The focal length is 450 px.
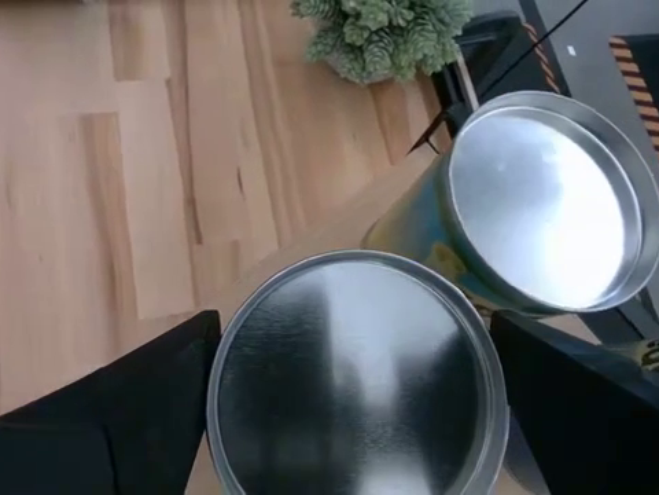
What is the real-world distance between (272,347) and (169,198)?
0.933 feet

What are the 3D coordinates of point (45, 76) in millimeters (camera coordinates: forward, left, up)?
(362, 236, 142)

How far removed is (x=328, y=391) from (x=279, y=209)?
0.921 ft

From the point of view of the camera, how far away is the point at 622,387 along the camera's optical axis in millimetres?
68

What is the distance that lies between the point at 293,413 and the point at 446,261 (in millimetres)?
63

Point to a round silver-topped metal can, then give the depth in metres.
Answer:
(352, 374), 0.103 metres

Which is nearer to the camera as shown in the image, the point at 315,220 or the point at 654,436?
the point at 654,436

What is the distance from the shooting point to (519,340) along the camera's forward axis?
0.308ft

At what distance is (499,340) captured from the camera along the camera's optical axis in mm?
104

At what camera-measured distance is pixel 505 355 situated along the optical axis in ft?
0.331

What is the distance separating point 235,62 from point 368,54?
0.463 ft

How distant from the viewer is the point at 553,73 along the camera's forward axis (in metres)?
1.611

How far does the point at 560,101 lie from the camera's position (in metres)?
0.140

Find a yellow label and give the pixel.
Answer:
(444, 261)

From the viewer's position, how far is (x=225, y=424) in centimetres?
9.6

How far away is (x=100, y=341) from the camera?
1.030 feet

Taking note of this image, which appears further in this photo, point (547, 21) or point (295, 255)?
point (547, 21)

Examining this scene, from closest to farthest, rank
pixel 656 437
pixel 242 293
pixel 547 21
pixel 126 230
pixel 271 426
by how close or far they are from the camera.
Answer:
pixel 656 437 → pixel 271 426 → pixel 242 293 → pixel 126 230 → pixel 547 21

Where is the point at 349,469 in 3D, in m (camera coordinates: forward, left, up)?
(0.097, -0.004, -0.049)
